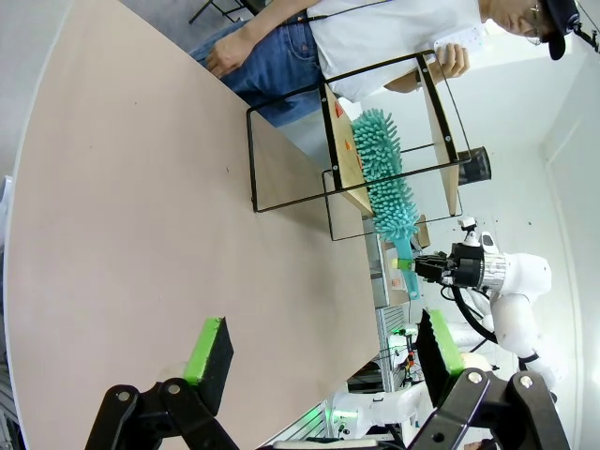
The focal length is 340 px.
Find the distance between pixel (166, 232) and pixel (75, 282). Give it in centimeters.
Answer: 13.9 centimeters
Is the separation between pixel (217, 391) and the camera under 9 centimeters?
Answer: no
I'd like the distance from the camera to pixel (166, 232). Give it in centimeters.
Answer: 37.8 centimeters
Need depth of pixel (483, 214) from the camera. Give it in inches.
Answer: 117.3 inches
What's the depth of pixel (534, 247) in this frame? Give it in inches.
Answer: 106.4 inches
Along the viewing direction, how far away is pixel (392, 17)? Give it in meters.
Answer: 0.674 meters
